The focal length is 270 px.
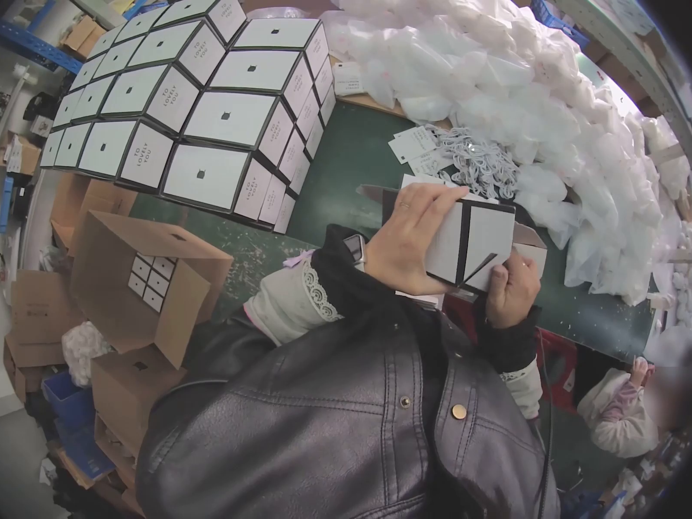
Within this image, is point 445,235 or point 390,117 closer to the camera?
point 445,235

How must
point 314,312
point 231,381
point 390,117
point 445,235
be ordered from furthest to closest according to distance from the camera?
point 390,117
point 314,312
point 445,235
point 231,381

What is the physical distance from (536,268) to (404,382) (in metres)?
0.228

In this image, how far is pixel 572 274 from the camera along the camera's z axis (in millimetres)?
530

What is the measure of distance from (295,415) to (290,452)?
2.7 cm

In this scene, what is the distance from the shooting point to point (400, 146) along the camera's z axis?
566mm

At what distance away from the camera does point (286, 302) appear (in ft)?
0.950

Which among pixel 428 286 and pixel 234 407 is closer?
pixel 234 407

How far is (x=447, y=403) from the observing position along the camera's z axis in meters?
0.189

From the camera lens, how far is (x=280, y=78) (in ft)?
1.023

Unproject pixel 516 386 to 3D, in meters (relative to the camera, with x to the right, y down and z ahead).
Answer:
(0.220, 0.158, 0.260)

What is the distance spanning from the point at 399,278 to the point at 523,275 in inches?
5.58

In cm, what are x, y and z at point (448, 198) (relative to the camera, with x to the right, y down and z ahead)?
(9.4, -5.6, 22.6)

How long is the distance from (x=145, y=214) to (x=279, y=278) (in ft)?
5.278

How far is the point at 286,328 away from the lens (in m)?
0.286

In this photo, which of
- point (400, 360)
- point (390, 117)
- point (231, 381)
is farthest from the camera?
point (390, 117)

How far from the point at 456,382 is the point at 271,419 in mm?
162

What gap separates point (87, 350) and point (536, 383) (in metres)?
2.167

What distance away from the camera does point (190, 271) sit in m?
0.808

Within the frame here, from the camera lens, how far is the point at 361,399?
0.177 meters

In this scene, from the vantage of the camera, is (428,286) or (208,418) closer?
(208,418)

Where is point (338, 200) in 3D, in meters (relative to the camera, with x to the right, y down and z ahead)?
(-0.016, -0.129, 0.580)

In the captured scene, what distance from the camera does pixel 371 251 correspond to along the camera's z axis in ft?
0.929
